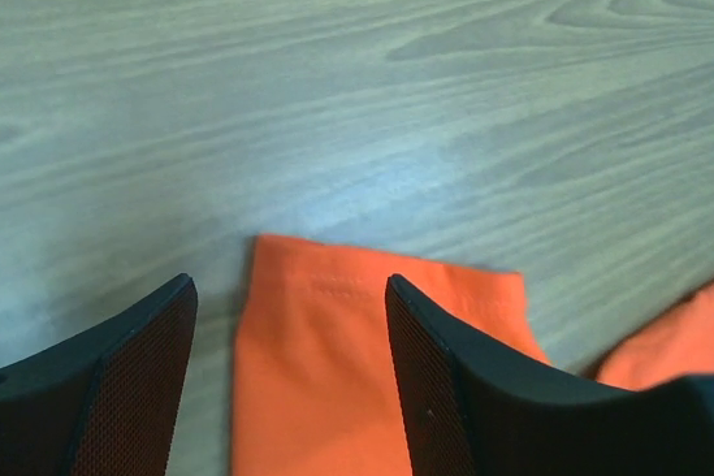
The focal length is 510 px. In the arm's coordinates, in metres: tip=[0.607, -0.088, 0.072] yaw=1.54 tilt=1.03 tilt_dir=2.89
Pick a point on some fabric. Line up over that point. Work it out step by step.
Fabric: pixel (319, 458)
Going straight down, the gripper lands at: (248, 277)
Offset right in the picture: about 0.030 m
Offset up in the picture: about -0.073 m
Picture right, in the arm's axes = (cos(yaw), sin(yaw)) = (cos(1.54), sin(1.54)) = (0.031, 1.000)
Picture up, in the arm's axes = (-sin(yaw), cos(yaw)) = (-1.000, 0.031)
Move = offset right * picture right + offset up * picture up = 0.030 * (0.031, 1.000) + (-0.073) * (-1.000, 0.031) = (0.074, 0.028) m
New position = tip + move = (0.607, -0.088) + (0.074, 0.028) = (0.681, -0.060) m
Length of the move = sqrt(0.074^2 + 0.028^2) = 0.079 m
Lined up before the move (within 0.02 m)? 0.079 >= 0.02, so no
